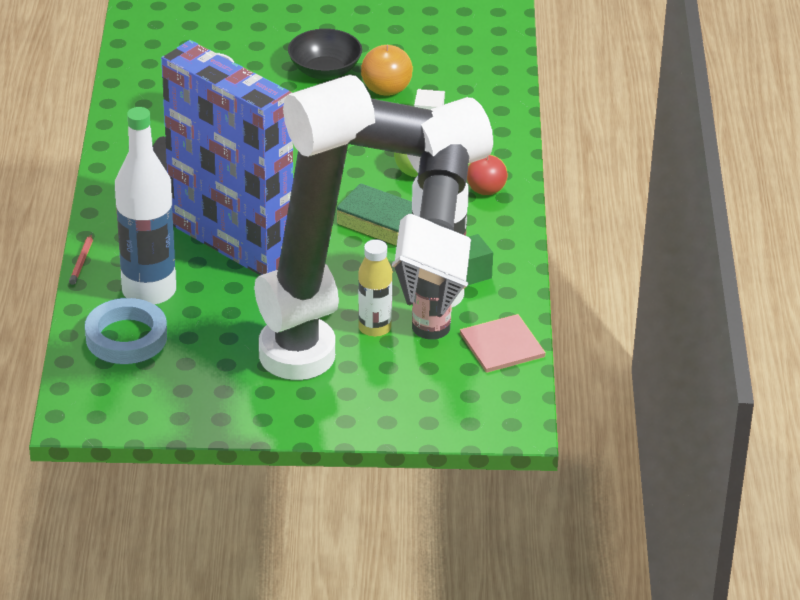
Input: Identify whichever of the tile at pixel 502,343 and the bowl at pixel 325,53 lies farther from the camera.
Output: the bowl
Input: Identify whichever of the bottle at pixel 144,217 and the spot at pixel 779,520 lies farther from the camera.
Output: the spot at pixel 779,520
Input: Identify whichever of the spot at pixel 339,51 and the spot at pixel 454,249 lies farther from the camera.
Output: the spot at pixel 339,51
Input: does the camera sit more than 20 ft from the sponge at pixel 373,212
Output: no
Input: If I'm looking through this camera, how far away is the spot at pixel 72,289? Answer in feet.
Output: approximately 12.0 ft
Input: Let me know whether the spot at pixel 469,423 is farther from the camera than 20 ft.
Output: no
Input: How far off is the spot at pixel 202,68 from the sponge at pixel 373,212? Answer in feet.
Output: approximately 1.2 ft
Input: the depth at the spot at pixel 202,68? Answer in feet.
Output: approximately 11.7 ft
